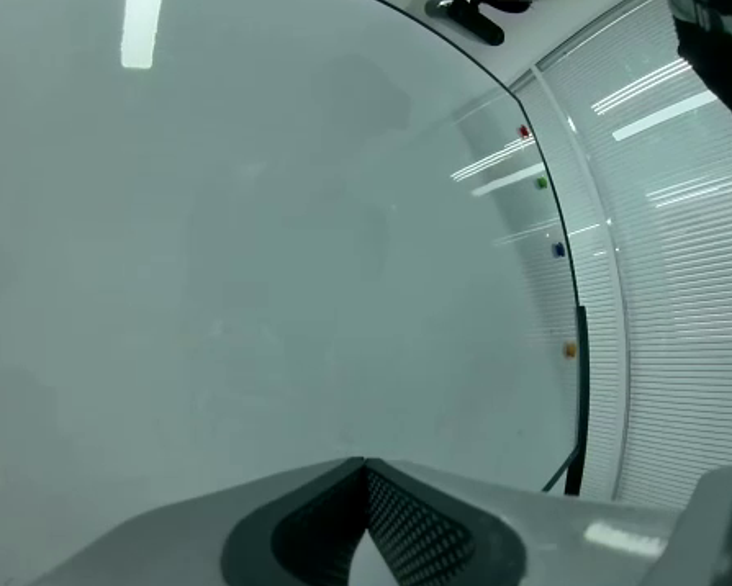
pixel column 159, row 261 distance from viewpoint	11.7cm
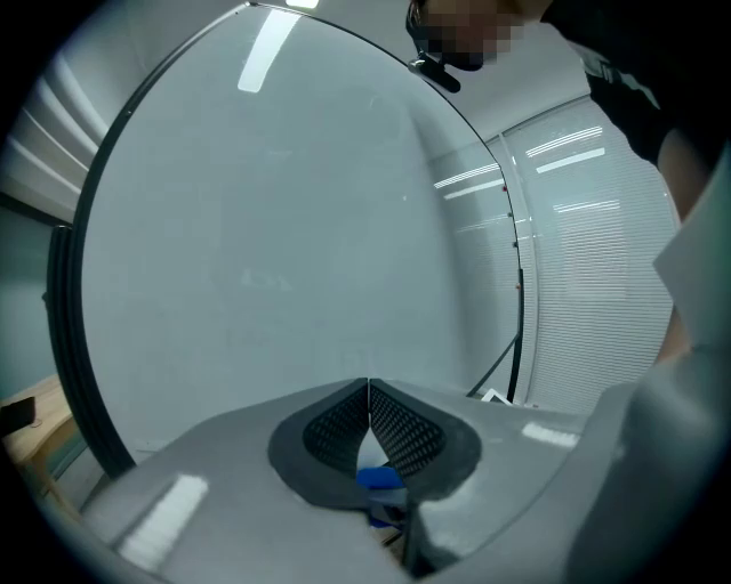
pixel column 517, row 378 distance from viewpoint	71.5cm
